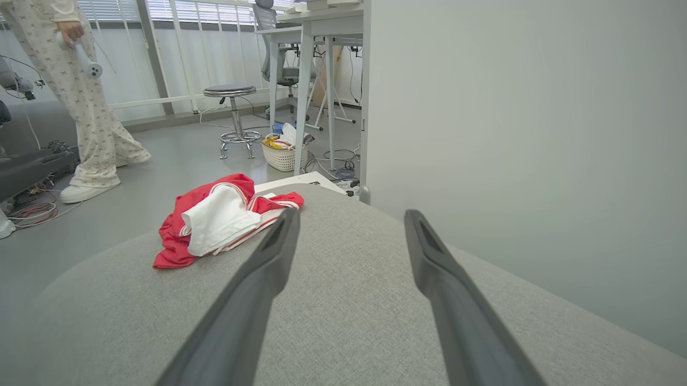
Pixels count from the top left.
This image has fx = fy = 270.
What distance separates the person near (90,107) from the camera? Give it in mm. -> Around 1329 millimetres
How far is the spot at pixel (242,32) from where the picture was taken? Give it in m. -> Around 2.73 metres
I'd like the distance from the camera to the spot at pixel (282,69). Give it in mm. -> Around 2346 millimetres
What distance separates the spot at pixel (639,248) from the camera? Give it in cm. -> Around 38 centimetres
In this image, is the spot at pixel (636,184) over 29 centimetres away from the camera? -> Yes
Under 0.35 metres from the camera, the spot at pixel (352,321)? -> Yes
